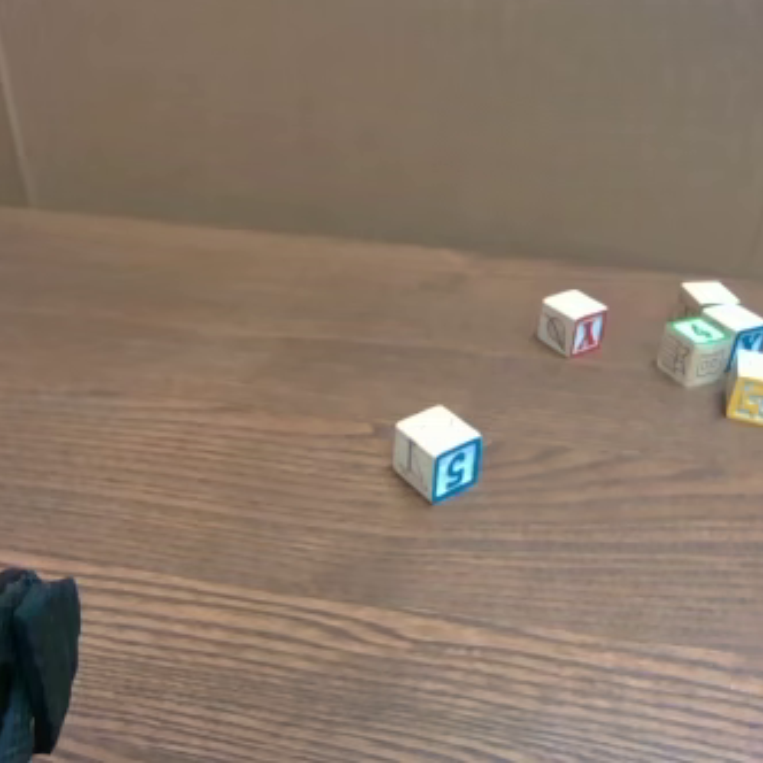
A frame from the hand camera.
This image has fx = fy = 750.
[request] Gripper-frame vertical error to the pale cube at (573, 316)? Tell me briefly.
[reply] The gripper should go 11.4 cm down.
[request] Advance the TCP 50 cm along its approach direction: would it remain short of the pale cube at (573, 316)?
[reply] No.
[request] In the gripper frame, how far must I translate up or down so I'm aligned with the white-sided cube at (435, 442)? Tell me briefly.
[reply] It's 11.9 cm down.
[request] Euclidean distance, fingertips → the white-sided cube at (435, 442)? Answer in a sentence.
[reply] The distance from the fingertips to the white-sided cube at (435, 442) is 25.3 cm.
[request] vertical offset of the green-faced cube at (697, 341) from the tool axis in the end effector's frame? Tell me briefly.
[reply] Go 11.8 cm down.
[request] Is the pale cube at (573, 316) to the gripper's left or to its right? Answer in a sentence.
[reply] Relative to the end effector, the pale cube at (573, 316) falls on the right.
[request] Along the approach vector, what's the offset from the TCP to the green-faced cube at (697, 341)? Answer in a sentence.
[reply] The green-faced cube at (697, 341) lies ahead of the gripper tips, along the gripper axis, by 33.0 cm.
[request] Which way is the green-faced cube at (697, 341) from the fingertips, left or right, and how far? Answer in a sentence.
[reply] The left/right gap between the gripper fingers and the green-faced cube at (697, 341) measures 16.4 cm to the right.
